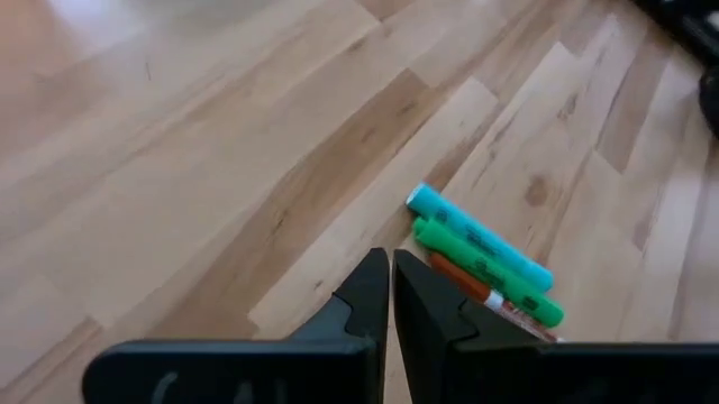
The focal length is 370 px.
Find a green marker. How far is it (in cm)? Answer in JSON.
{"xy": [435, 237], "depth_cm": 24.1}
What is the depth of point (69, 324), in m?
0.171
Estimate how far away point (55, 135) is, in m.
0.199
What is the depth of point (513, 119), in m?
0.331
